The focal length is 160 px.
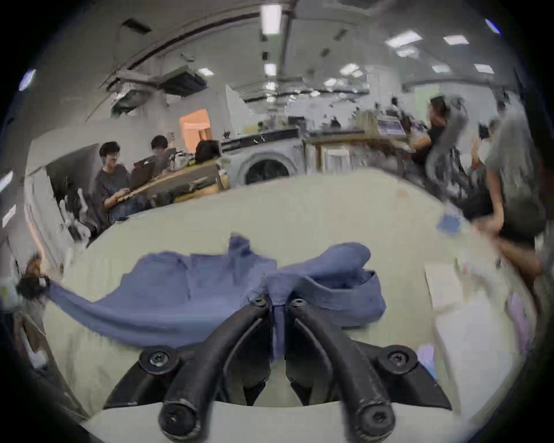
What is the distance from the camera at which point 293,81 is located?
18.501ft

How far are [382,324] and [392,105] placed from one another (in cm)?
424.8

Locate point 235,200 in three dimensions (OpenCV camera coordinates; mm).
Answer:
(-187, -96, 714)

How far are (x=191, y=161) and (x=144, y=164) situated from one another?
45.4cm

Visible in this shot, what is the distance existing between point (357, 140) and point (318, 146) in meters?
0.32

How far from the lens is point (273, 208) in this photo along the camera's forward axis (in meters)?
0.56

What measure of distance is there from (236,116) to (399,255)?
23.040 ft

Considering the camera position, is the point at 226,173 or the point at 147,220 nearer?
the point at 147,220

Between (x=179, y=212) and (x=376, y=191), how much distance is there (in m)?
0.89

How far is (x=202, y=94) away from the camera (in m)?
4.27

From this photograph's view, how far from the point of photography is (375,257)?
0.28m

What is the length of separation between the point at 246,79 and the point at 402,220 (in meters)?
8.17

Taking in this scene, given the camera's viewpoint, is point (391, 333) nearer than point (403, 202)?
Yes

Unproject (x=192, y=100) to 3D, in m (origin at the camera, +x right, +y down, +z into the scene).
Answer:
(-2.999, -4.344, 4.299)

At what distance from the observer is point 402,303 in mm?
184

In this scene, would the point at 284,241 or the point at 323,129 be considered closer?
the point at 284,241

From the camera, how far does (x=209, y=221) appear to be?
56.2cm

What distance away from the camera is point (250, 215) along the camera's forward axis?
21.53 inches

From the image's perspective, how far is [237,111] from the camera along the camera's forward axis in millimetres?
5681

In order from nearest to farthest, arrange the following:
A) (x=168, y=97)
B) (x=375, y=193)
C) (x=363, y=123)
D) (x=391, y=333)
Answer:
(x=391, y=333) → (x=375, y=193) → (x=363, y=123) → (x=168, y=97)

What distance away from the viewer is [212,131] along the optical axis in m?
5.01

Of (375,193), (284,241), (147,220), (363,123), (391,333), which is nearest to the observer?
(391,333)

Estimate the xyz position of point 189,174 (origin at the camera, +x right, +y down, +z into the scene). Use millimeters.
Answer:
(-659, -355, 1093)
